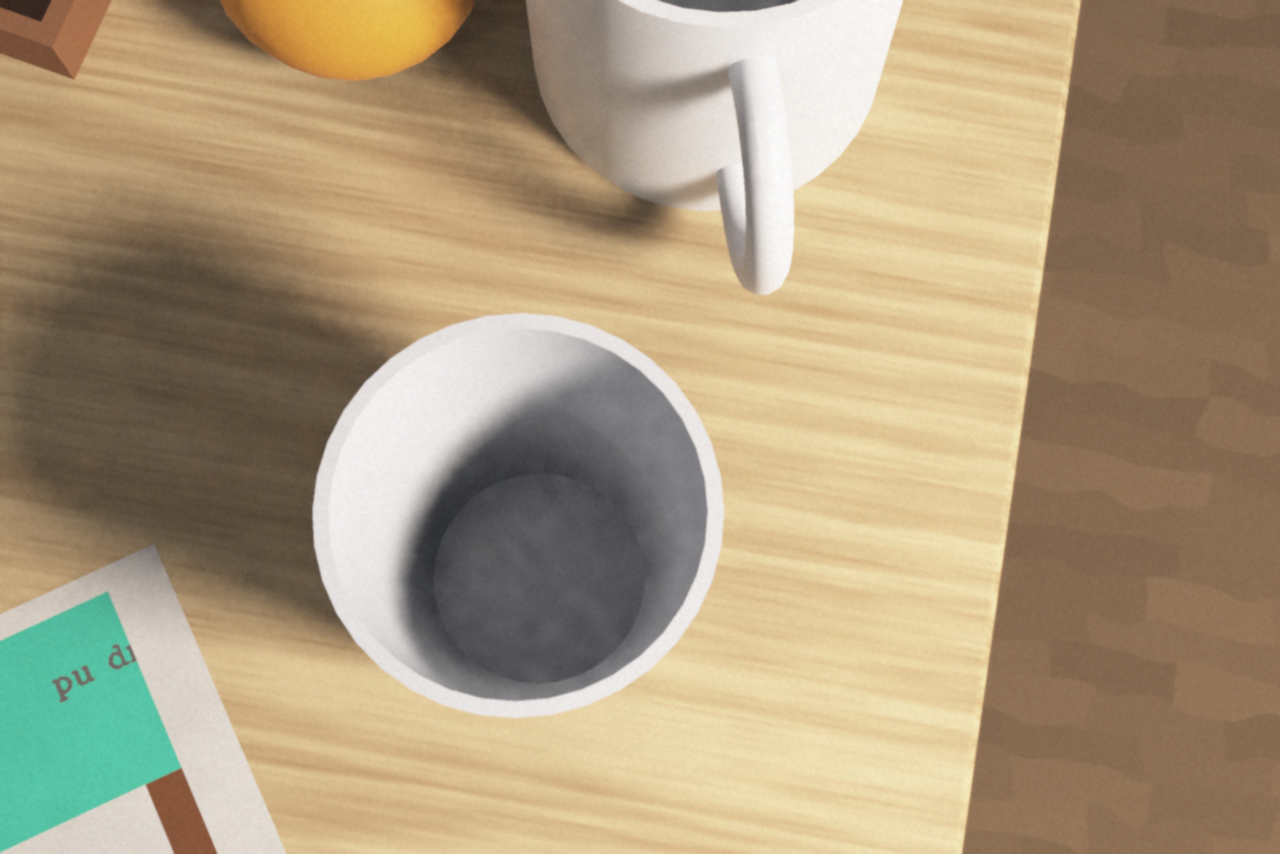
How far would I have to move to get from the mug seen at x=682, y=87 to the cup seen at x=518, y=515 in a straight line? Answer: About 4.3 inches apart.
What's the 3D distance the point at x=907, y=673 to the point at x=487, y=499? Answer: Estimated: 4.1 inches.
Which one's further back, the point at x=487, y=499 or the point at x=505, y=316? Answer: The point at x=487, y=499, I'd say.
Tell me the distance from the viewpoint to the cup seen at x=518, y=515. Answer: Depth: 18.1 inches.
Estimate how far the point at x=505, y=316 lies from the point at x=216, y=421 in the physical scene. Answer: About 4.4 inches apart.
